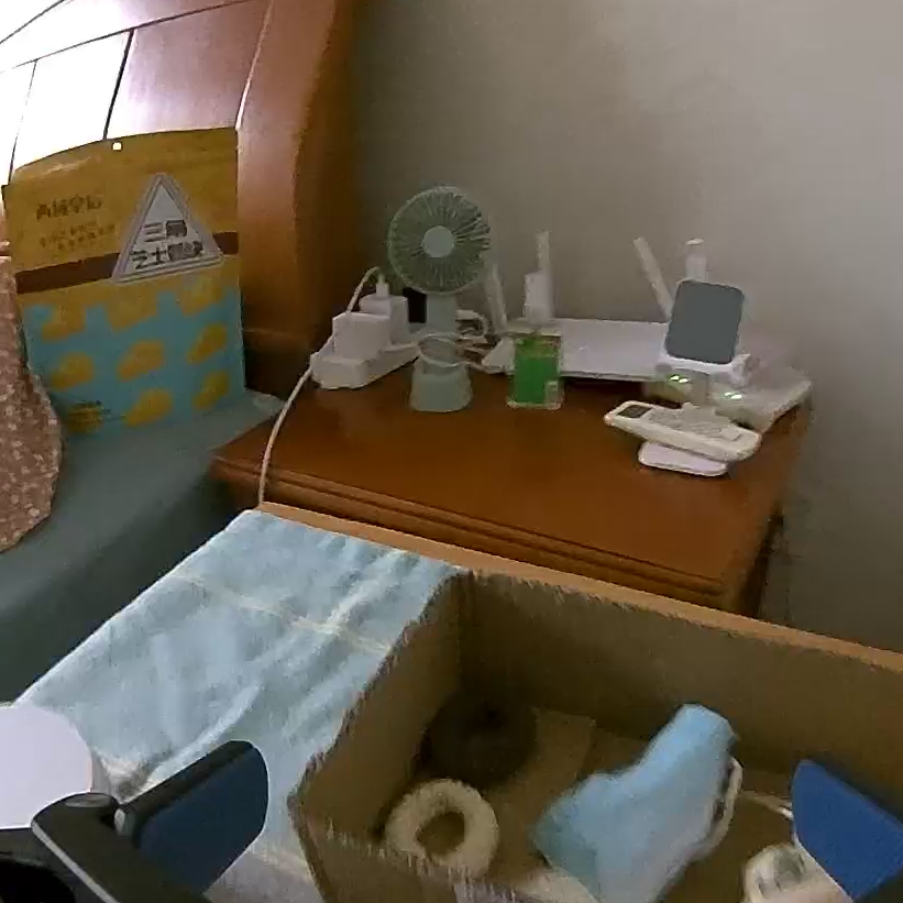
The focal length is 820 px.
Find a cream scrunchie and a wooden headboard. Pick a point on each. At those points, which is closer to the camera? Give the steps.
Cream scrunchie: at (429, 801), depth ≈ 29.5 cm
Wooden headboard: at (216, 17), depth ≈ 77.6 cm
Depths: 29.5 < 77.6
Closer to the camera: cream scrunchie
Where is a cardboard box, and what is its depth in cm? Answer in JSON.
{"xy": [618, 662], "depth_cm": 32.6}
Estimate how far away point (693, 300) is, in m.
0.677
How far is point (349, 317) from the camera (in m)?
0.816
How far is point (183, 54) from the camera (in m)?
0.808
